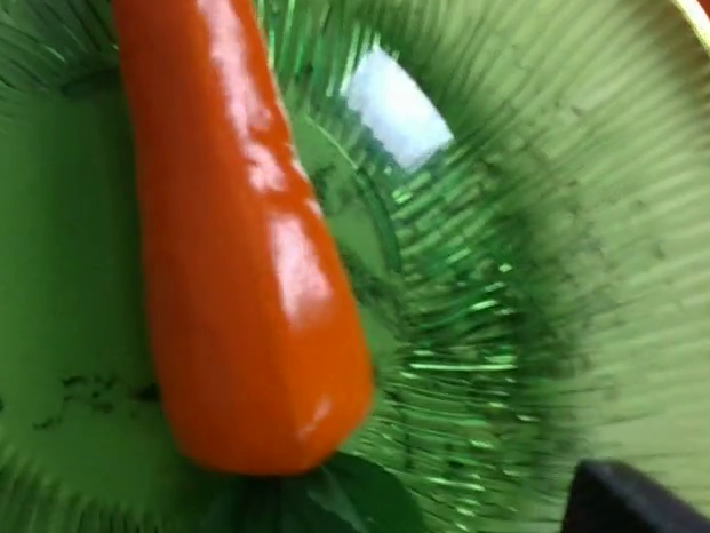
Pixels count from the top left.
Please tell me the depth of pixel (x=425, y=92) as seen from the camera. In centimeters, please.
approximately 25.4 centimeters
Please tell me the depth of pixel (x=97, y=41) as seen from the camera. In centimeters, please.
approximately 21.9 centimeters
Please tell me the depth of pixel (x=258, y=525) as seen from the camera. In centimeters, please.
approximately 19.6 centimeters
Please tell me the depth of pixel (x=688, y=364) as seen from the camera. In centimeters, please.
approximately 24.2 centimeters
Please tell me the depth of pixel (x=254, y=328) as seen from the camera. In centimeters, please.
approximately 18.4 centimeters
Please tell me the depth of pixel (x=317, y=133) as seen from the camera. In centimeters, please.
approximately 24.2 centimeters
